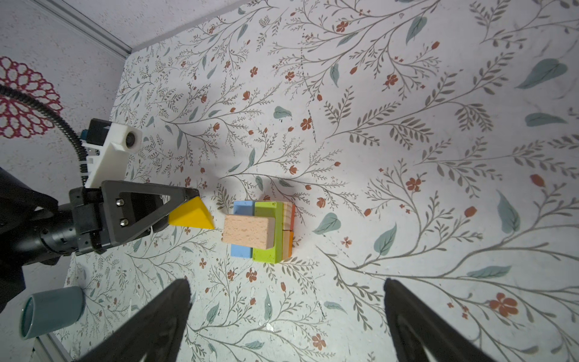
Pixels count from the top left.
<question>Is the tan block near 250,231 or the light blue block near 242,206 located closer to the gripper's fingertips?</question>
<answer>tan block</answer>
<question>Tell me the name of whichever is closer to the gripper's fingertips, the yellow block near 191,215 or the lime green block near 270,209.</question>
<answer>lime green block</answer>
